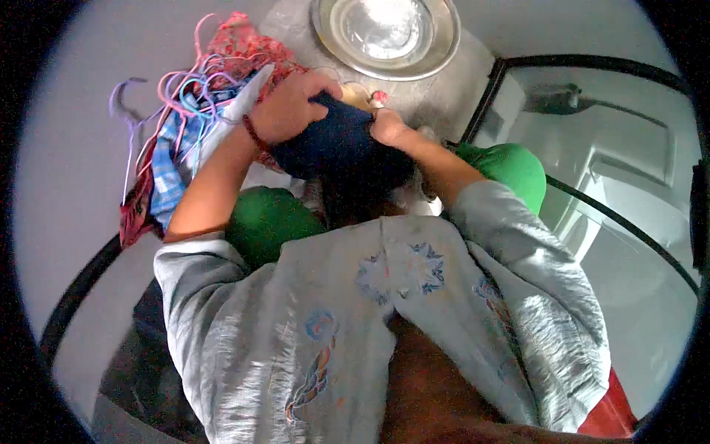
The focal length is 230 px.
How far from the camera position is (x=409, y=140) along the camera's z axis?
0.34 metres

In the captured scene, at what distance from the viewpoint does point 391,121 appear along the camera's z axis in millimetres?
370

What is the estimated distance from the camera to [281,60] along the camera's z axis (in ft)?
1.39

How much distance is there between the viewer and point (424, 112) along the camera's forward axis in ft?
2.06

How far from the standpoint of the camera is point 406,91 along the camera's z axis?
59.6 cm

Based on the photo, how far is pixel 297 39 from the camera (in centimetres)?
47.7

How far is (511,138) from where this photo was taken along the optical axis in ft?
2.23
